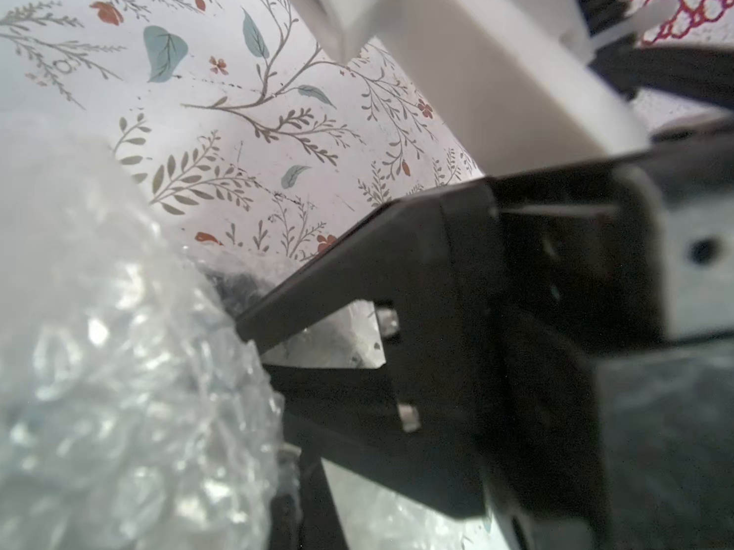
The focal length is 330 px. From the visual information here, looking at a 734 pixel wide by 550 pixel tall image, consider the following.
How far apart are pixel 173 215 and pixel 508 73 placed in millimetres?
115

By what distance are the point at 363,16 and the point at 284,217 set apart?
87 mm

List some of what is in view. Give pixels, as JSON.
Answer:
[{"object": "wrap", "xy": [60, 398]}]

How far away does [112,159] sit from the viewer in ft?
0.326

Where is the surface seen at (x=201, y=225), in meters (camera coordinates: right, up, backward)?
(-0.068, 0.019, -0.125)

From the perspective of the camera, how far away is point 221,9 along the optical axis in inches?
6.70

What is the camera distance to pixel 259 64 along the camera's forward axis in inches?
6.92

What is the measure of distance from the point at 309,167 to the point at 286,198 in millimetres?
27

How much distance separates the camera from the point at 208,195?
5.18 inches

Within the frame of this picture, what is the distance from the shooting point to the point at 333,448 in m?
0.093

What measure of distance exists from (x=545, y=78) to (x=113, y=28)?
16.4cm

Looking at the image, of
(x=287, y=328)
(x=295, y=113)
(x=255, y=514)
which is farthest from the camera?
(x=295, y=113)

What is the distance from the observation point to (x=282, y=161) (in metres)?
0.165

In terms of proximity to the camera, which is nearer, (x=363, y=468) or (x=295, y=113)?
(x=363, y=468)

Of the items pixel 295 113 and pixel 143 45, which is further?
pixel 295 113

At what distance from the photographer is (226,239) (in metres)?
0.131

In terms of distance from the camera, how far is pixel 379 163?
21.9cm

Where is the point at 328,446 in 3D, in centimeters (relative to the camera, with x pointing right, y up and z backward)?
(-1.2, -4.6, -9.3)
